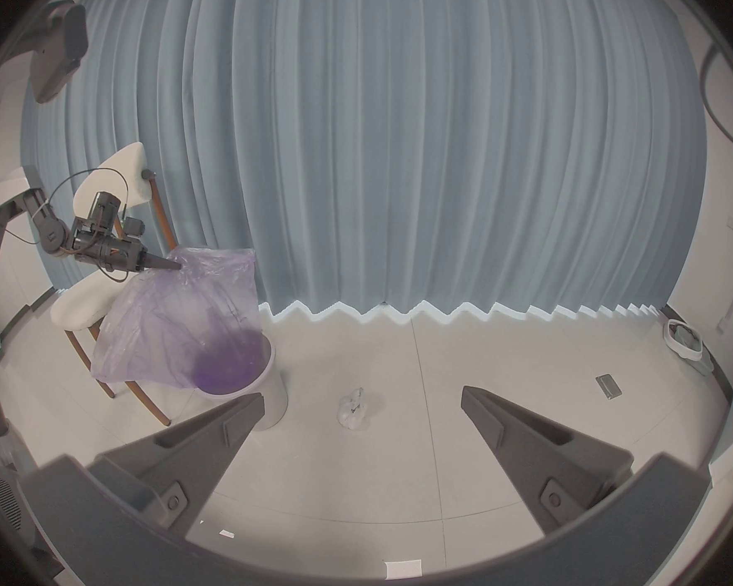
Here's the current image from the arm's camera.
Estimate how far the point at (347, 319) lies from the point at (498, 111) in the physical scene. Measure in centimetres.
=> around 96.4 centimetres
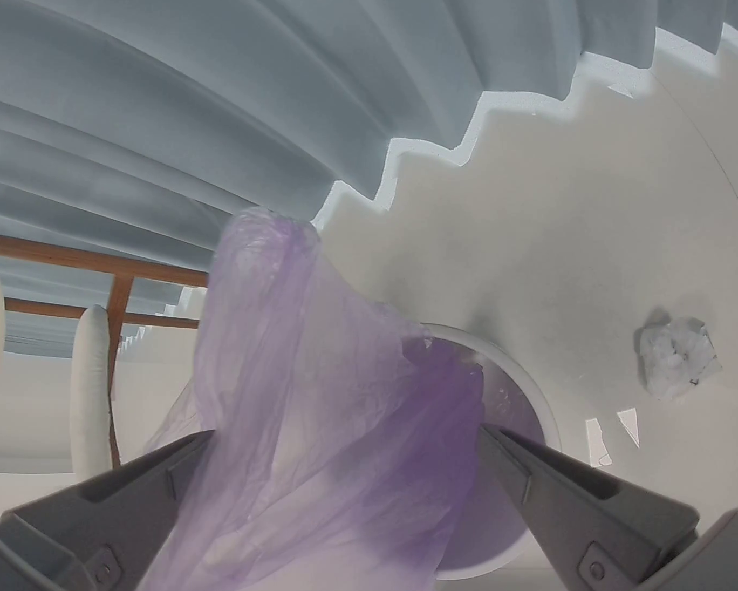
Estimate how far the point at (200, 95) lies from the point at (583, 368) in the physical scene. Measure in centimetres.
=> around 71.0 centimetres
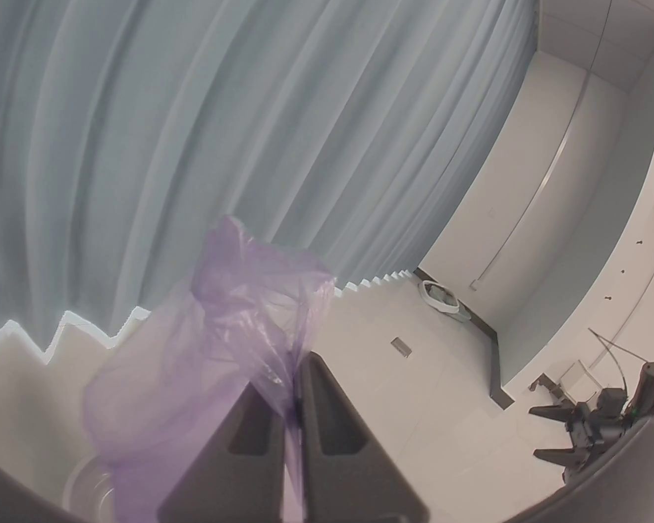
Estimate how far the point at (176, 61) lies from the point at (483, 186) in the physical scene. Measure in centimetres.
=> around 268.6 centimetres
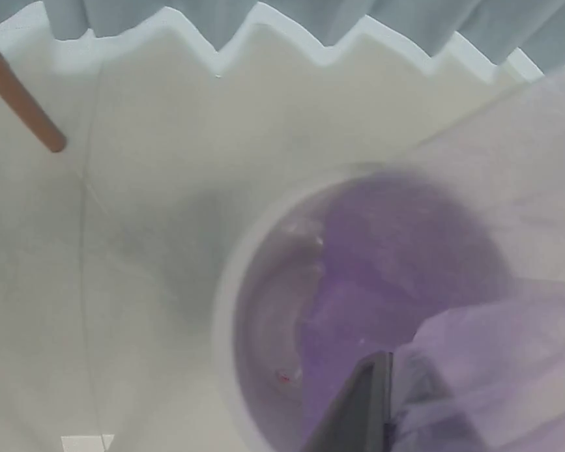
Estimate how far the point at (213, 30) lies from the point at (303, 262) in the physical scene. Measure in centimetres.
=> around 34.8 centimetres
